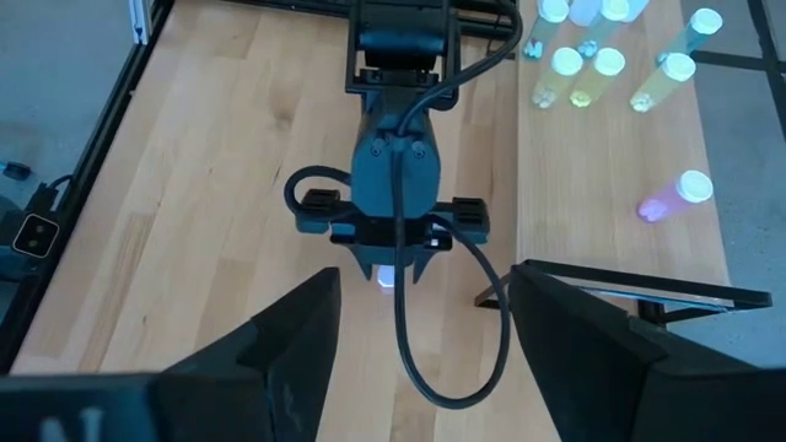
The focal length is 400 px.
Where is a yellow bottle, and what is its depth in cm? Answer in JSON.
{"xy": [596, 79], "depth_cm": 37.4}
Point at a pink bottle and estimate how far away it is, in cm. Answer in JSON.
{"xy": [689, 190], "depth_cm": 31.6}
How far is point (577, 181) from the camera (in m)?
0.38
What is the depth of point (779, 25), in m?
1.82
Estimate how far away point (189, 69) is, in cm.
58.5
